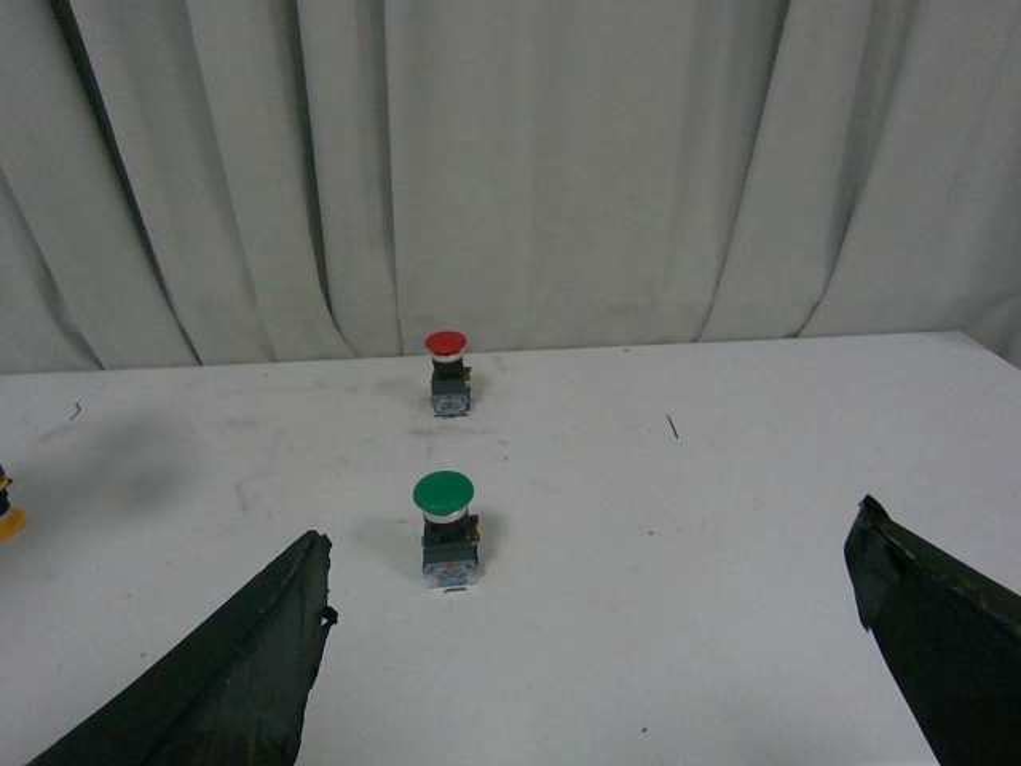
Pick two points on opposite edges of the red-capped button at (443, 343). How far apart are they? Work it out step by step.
Real size ≈ 3.6 cm
Opposite edges: (425, 343), (465, 343)
Apparent size = 465 - 425 = 40 px
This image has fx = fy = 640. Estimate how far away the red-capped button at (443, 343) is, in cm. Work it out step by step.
Depth = focal length × real size / apparent size = 640 × 3.6 / 40 = 57.6 cm
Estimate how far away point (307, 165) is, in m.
0.582
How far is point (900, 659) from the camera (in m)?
0.086
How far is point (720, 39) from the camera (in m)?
0.545
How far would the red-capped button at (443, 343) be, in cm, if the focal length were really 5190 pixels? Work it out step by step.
Depth = focal length × real size / apparent size = 5190 × 3.6 / 40 = 467.1 cm
